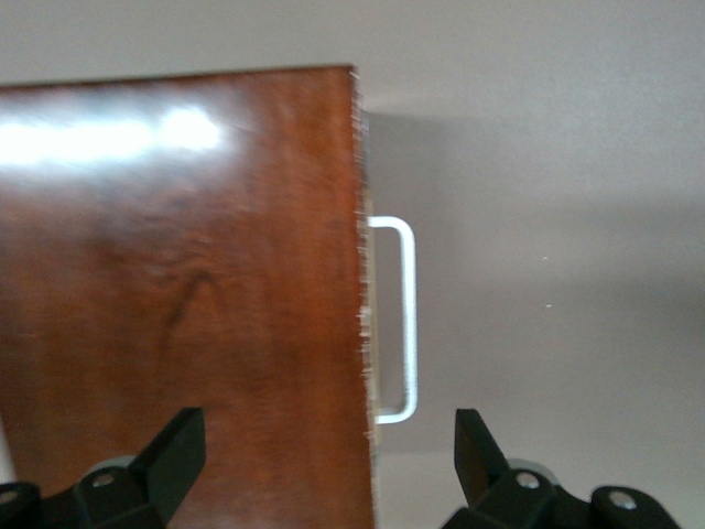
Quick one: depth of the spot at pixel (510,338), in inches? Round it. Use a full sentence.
From where the picture was taken, the spot at pixel (510,338) is about 19 in away.
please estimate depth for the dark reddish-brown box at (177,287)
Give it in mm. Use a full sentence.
In this image, the depth of the dark reddish-brown box at (177,287) is roughly 264 mm.
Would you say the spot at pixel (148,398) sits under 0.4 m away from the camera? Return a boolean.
true
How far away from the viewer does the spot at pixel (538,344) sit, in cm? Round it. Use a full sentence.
The estimated depth of the spot at pixel (538,344) from the camera is 49 cm.
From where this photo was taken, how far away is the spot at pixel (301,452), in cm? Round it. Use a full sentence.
The spot at pixel (301,452) has a depth from the camera of 29 cm.
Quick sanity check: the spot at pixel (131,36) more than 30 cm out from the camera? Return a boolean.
true
